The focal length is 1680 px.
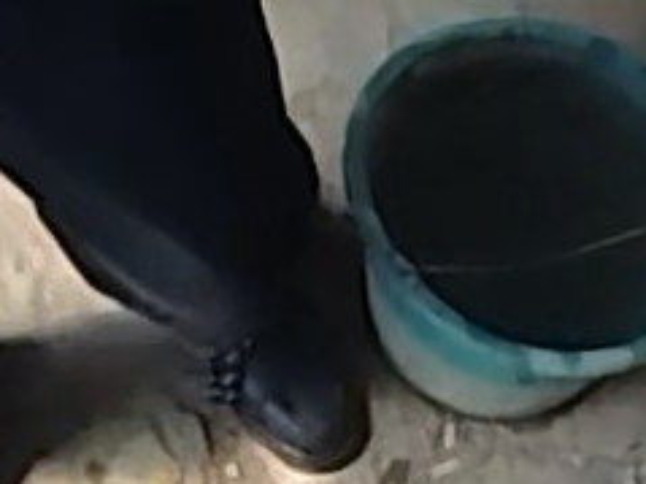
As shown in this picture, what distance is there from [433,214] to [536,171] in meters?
0.089

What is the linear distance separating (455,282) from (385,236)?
0.061m

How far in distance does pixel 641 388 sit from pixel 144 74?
0.803 metres

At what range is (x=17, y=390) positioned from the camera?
53.54 inches

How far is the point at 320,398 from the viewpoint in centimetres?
134.9

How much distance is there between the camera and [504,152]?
126.9 centimetres

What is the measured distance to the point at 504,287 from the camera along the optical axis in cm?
121.9

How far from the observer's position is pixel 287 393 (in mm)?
1333

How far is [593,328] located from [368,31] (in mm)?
469

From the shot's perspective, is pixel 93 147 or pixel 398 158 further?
pixel 398 158

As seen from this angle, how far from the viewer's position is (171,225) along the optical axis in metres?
0.824

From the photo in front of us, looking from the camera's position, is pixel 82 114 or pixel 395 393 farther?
pixel 395 393

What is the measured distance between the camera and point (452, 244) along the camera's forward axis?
123.1cm

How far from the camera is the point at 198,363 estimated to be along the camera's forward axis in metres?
1.376

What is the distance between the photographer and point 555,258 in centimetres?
123.2

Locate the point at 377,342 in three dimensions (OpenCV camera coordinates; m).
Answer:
(0.045, 0.083, 1.395)

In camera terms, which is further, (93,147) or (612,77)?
(612,77)

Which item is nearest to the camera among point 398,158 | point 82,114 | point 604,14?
point 82,114

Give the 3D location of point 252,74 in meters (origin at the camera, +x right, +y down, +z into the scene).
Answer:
(-0.034, -0.081, 0.812)

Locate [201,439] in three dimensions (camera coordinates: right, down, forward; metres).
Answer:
(-0.098, 0.160, 1.356)

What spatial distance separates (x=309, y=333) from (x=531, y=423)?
198mm

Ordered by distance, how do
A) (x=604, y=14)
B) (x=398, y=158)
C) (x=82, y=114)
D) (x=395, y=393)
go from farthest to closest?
(x=604, y=14) → (x=395, y=393) → (x=398, y=158) → (x=82, y=114)

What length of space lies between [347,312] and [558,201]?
222 mm
